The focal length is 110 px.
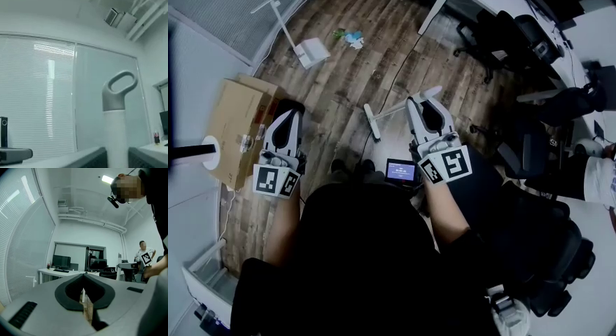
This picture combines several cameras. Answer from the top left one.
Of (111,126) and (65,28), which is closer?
(111,126)

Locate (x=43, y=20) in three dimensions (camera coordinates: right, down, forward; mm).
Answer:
(-693, -1013, 1753)

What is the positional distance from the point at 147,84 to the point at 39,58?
1.71 metres

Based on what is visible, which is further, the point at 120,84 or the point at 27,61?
the point at 120,84

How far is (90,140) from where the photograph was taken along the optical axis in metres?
1.22

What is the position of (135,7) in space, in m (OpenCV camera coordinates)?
(0.805, -1.398, 1.650)

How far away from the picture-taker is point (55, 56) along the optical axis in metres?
1.55

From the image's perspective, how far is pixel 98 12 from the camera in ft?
7.06

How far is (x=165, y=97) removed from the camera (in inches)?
61.63

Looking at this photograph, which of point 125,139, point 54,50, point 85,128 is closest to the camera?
point 125,139

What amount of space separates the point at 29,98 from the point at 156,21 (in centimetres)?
249.3

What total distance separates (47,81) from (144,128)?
152.8 cm

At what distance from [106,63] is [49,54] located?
0.83 metres

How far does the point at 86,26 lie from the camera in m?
1.90

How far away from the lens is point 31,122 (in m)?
1.20

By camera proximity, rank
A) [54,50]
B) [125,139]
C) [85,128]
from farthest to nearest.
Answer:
[54,50]
[85,128]
[125,139]

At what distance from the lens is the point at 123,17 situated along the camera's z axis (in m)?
1.84

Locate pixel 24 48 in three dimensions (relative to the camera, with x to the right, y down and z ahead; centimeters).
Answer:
(-80.8, -46.6, 149.7)

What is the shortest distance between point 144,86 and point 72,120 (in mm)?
1308

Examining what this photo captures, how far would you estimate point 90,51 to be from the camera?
1.72m

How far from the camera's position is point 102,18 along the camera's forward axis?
6.879 feet

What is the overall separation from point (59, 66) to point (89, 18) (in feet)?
3.83

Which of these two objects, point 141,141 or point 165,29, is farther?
point 165,29
